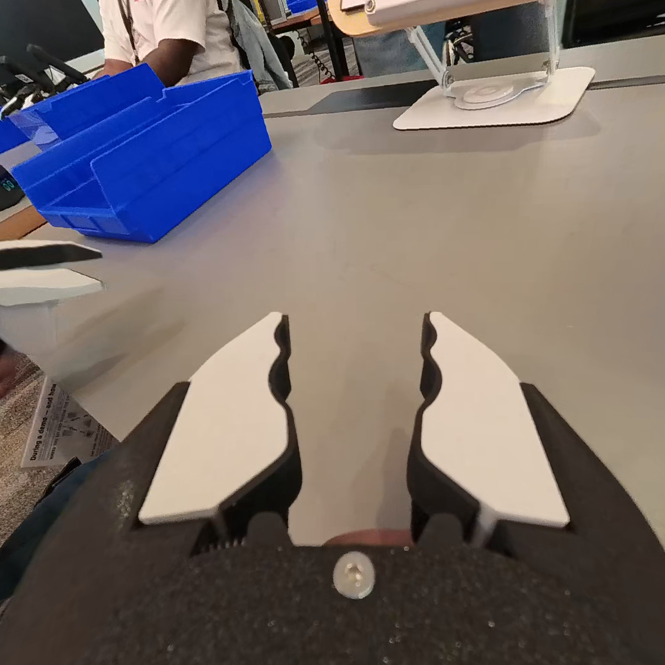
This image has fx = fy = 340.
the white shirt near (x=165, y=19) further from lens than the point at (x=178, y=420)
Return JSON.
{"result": true}

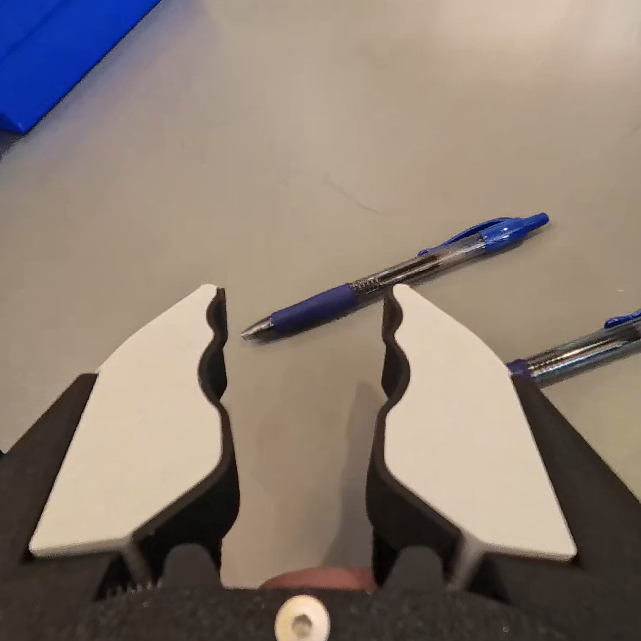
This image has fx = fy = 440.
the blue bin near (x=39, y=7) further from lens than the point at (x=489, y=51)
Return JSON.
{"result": true}

